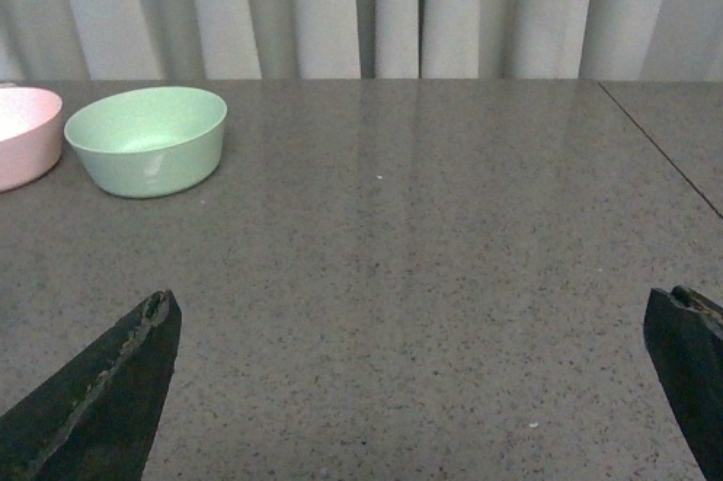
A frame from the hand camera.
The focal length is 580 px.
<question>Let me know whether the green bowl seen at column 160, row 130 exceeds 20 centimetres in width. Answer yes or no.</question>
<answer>No</answer>
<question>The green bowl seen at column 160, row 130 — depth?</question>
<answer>About 493 millimetres.</answer>
